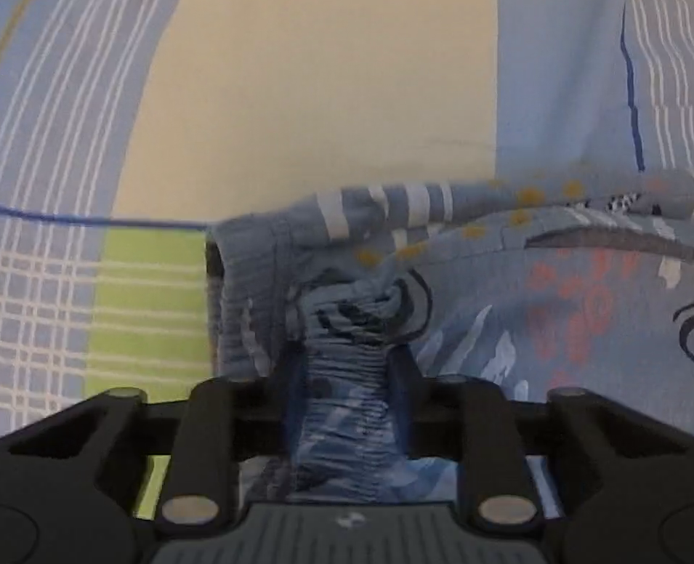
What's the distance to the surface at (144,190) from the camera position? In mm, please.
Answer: 201 millimeters
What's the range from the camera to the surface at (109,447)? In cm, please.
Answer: 7.5 centimeters
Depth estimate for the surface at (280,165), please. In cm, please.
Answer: 20.3 centimeters
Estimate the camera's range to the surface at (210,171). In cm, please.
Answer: 20.3 centimeters
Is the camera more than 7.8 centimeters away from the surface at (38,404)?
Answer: Yes
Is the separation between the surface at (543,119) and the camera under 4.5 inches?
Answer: No
